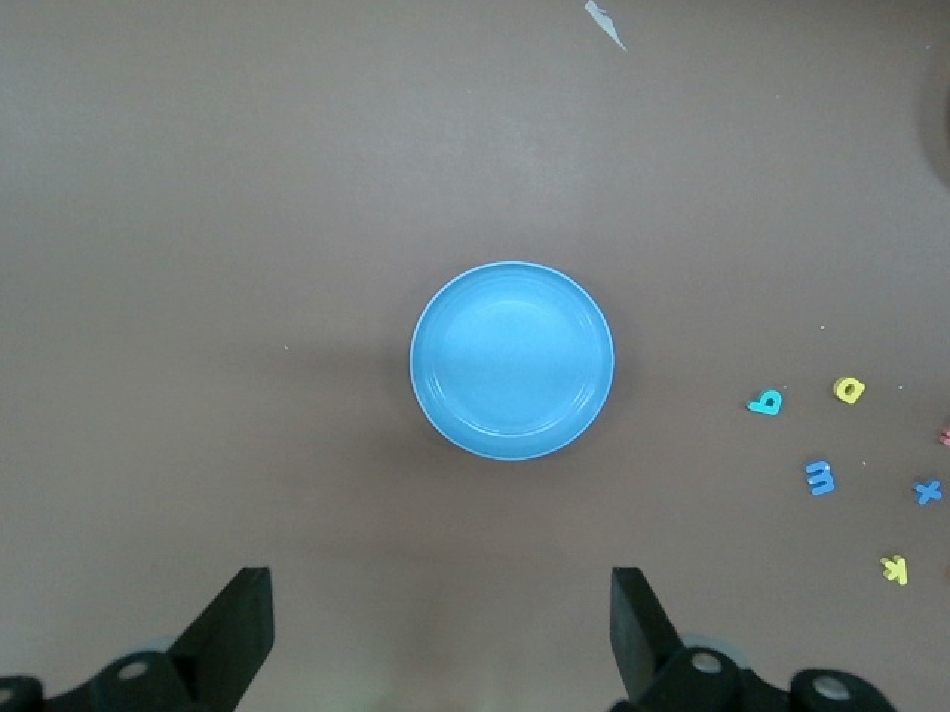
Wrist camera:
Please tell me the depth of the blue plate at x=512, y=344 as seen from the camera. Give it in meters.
0.57 meters

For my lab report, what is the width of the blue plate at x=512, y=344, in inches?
8 inches

